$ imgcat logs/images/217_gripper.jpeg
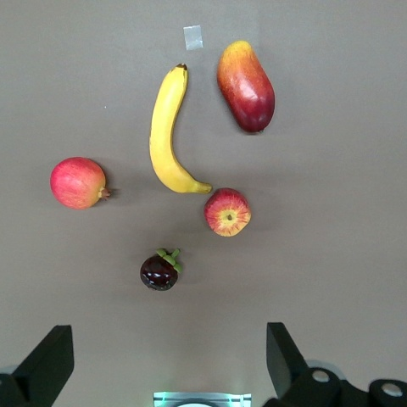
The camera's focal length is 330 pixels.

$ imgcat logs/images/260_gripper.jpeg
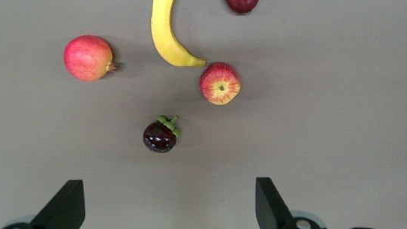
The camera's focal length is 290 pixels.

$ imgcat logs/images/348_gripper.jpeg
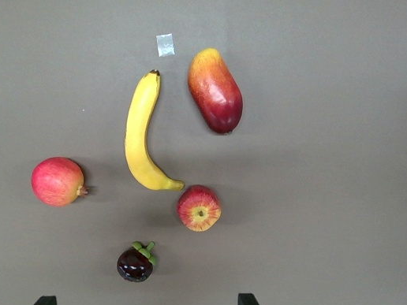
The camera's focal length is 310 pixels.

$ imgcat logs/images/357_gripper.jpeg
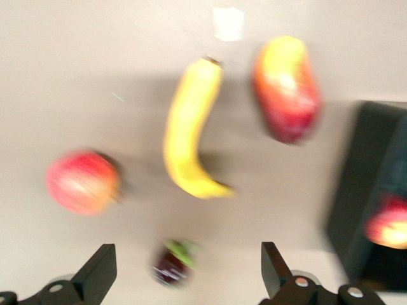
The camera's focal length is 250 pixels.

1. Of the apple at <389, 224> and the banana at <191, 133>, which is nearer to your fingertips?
The banana.
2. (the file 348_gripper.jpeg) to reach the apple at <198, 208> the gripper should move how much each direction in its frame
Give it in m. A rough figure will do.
Right 0.06 meters, up 0.00 meters and forward 0.30 meters.
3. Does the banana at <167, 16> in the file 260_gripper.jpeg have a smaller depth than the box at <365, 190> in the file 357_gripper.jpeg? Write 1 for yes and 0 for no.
0
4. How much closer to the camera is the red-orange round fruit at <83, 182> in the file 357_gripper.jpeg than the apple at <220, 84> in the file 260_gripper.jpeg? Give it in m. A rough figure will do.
0.18 meters.
